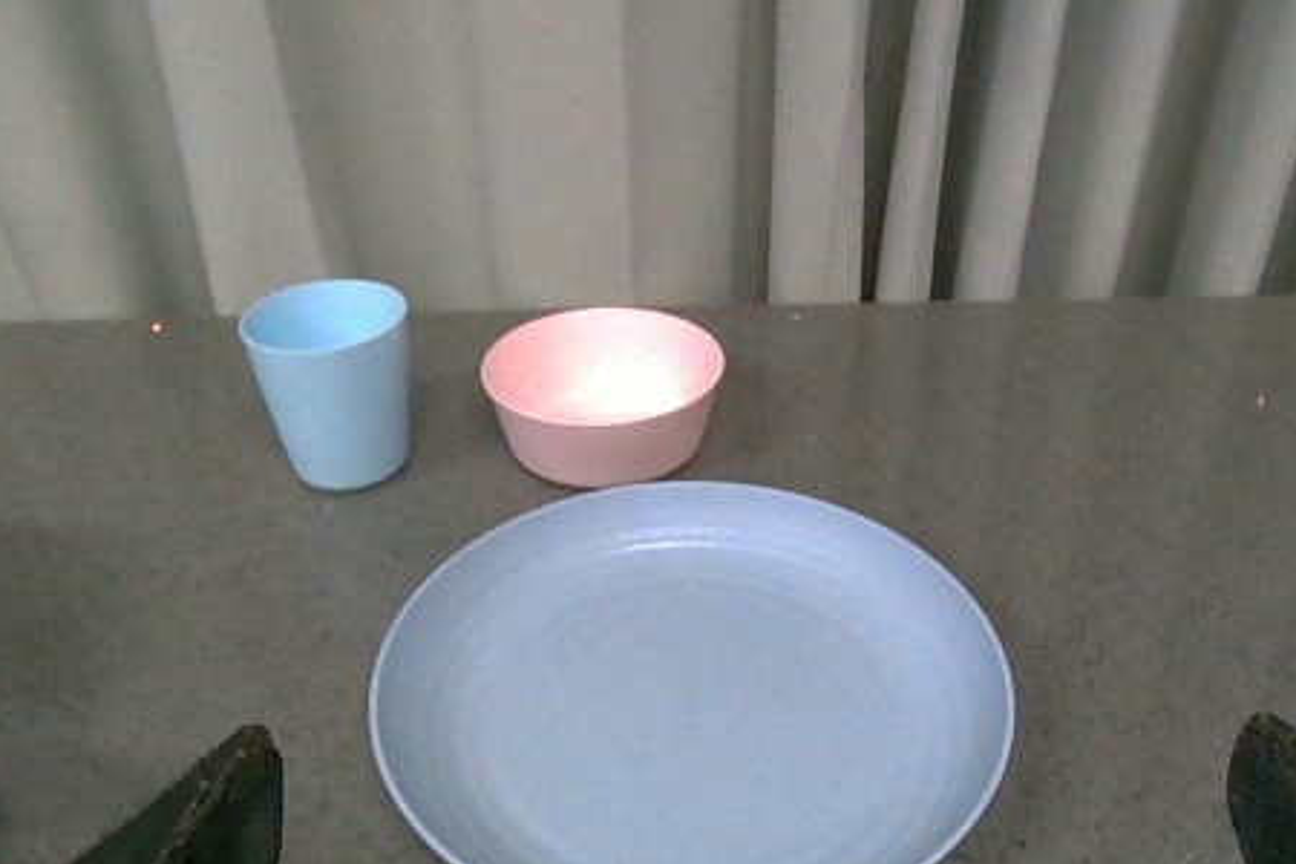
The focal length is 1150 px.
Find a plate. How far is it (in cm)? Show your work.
Location: (686, 712)
Endpoints: (370, 715), (1012, 715)
Apparent span = 1012 - 370 = 642 px
Real span ~ 21.3 cm
Distance from the camera = focal length * real span / apparent span = 1150 * 21.3 / 642 = 38.2 cm
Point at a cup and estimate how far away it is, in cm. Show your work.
Location: (347, 416)
Endpoints: (324, 280), (324, 488)
Apparent span = 488 - 280 = 208 px
Real span ~ 10.1 cm
Distance from the camera = focal length * real span / apparent span = 1150 * 10.1 / 208 = 55.8 cm
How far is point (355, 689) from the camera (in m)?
0.43
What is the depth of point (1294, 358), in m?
0.65
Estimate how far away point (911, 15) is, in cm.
62.6
